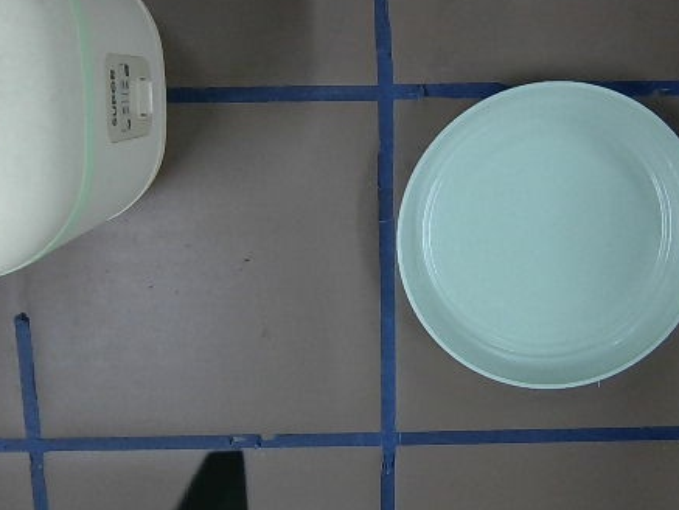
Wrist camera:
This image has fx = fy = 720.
- fingers to the small latch button located at [132, 95] how far
Answer in centimetres. Leave out the unit.
= 29.0
